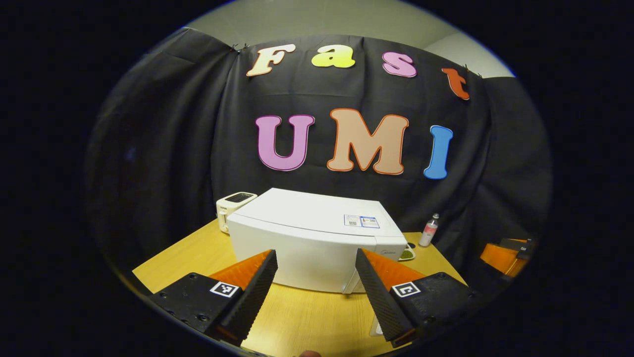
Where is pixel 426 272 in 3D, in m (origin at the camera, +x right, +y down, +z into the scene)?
(0.412, 0.388, 0.391)

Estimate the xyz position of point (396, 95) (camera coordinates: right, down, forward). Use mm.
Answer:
(393, -484, 600)

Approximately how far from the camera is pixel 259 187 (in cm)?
82.3

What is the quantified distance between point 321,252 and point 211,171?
881 mm

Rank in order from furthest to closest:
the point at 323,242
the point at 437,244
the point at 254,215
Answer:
the point at 437,244, the point at 254,215, the point at 323,242

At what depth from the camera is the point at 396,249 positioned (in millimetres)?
271

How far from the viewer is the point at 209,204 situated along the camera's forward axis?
2.801 feet

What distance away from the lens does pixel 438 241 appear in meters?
0.678

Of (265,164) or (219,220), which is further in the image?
(265,164)

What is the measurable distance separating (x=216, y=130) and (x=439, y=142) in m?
1.246

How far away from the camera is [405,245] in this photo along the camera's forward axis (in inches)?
10.49

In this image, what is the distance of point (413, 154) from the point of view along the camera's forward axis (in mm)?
643

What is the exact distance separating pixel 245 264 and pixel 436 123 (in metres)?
0.928

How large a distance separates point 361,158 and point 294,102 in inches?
17.84

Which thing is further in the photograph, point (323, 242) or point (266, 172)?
point (266, 172)

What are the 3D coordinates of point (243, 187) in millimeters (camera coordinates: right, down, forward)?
(-415, 32, 832)

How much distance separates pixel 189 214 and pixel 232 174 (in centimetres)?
39.7

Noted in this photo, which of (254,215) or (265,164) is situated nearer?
(254,215)

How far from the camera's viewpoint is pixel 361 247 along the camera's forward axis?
27.9 cm

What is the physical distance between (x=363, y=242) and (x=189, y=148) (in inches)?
37.17

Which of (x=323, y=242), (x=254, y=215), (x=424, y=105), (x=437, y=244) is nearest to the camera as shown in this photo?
(x=323, y=242)

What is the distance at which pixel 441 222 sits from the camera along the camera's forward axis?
664 mm

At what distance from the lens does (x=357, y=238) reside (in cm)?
29.1
